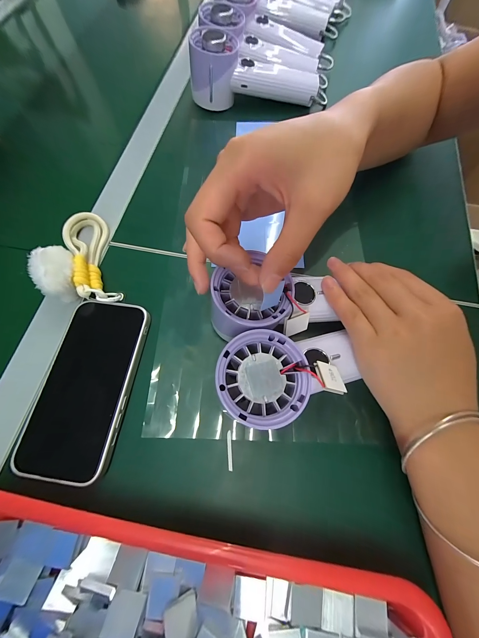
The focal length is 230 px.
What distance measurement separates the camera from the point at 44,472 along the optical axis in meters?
0.181

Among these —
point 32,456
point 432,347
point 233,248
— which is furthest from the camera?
point 32,456

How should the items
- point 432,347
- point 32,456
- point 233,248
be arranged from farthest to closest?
point 32,456
point 432,347
point 233,248

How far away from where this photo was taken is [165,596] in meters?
0.153

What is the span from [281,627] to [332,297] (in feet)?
0.753

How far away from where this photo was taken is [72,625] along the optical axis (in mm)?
146

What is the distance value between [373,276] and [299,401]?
11.8 centimetres

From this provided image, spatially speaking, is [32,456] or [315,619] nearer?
[315,619]

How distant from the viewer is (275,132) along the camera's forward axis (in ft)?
0.390

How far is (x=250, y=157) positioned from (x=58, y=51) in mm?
2636

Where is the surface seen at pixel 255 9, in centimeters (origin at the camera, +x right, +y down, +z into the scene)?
(2.3, -45.9, 34.2)

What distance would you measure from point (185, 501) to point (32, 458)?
0.128 meters

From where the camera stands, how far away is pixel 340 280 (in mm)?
199

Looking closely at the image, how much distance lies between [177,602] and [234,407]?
0.132 metres

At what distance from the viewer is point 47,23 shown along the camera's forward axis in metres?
1.433

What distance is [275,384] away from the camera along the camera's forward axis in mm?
159

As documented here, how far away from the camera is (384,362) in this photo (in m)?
0.167

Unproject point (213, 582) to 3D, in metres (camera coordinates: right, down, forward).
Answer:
(-0.018, 0.185, 0.162)

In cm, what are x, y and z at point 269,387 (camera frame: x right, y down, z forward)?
(2.1, 4.7, 15.8)

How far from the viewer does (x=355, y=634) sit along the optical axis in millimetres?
149

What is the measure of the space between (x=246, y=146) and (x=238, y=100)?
1.038 feet

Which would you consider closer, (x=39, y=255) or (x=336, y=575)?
(x=336, y=575)
